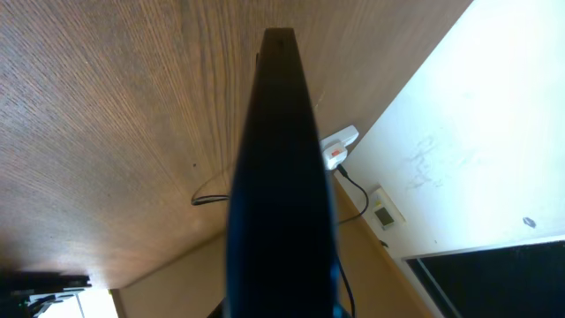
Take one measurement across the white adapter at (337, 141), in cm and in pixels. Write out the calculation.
Real size ≈ 5.8 cm
Endpoints: (333, 133), (345, 157)
Size in the image = √((345 − 333)² + (157 − 133)²) = 27 px
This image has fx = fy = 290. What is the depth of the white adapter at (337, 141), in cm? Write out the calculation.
Depth = focal length × real size ÷ size in the image = 290 × 5.8 ÷ 27 = 62.3 cm
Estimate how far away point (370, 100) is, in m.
0.56
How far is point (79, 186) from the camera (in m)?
0.29
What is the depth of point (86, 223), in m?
0.37
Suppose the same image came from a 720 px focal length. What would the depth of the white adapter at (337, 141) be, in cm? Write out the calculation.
Depth = focal length × real size ÷ size in the image = 720 × 5.8 ÷ 27 = 154.7 cm
